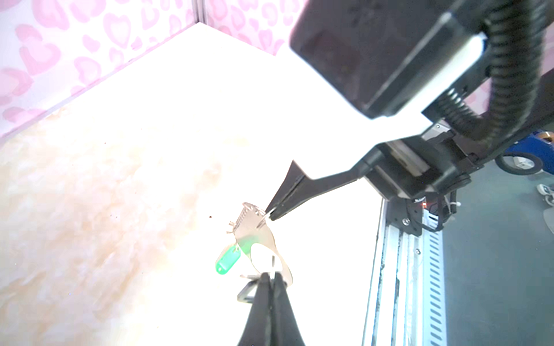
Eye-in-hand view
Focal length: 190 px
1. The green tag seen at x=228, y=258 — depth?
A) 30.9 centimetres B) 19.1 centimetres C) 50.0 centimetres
A)
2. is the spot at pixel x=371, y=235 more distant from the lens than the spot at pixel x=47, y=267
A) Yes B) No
A)
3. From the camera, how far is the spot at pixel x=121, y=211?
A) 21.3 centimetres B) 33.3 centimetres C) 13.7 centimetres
B)
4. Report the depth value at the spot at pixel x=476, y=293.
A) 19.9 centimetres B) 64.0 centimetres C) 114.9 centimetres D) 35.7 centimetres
D)
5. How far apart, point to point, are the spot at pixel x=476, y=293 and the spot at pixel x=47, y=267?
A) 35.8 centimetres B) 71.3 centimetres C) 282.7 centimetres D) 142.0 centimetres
B)
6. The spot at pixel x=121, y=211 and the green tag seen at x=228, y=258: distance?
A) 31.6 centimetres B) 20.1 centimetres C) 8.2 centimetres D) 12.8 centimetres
B)
